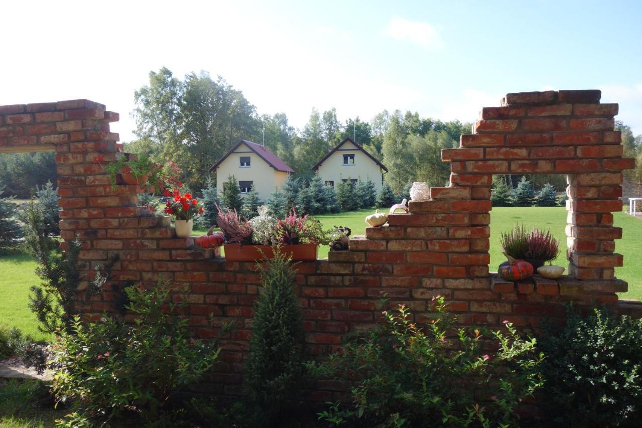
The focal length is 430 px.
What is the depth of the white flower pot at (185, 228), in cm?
360.2
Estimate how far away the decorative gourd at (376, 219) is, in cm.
322.7
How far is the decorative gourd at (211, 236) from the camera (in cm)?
352.3
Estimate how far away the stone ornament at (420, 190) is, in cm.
329.1
